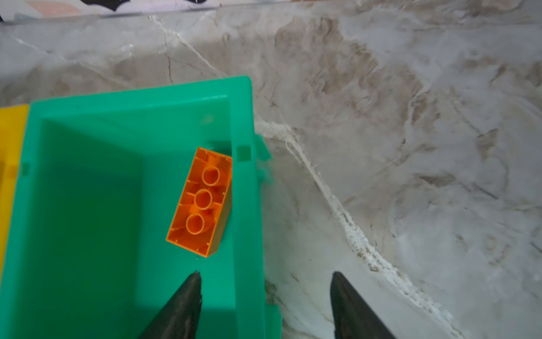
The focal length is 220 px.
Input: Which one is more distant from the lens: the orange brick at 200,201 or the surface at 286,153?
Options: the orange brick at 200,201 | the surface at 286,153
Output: the surface at 286,153
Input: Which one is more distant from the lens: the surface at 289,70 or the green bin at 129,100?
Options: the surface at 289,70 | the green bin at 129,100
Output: the surface at 289,70
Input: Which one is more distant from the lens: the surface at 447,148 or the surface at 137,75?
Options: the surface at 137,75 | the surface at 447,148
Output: the surface at 137,75
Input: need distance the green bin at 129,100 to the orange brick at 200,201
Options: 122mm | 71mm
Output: 71mm
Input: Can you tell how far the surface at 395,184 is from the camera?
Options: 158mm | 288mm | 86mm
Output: 158mm
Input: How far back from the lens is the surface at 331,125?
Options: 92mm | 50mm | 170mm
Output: 170mm
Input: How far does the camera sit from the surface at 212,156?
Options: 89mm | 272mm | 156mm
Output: 156mm
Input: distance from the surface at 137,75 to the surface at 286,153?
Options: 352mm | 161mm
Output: 161mm
